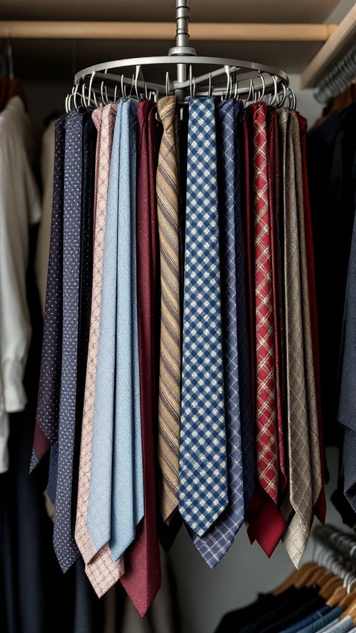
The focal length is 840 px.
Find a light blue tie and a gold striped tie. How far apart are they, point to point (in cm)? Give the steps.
Light blue tie: pixel (128, 352), depth ≈ 127.3 cm
Gold striped tie: pixel (170, 306), depth ≈ 129.5 cm
Offset in the image plane ≈ 9.6 cm
Depth offset = 129.5 − 127.3 = 2.2 cm
Total distance = √(offset in the image plane² + depth offset²) = √(9.6² + 2.2²) = 9.8 cm
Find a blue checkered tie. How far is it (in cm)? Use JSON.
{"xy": [228, 308], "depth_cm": 130.6}
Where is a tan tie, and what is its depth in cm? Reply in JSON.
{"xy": [86, 548], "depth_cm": 129.7}
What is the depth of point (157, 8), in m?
1.721
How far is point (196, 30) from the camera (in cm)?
168.0
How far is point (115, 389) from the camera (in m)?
1.282
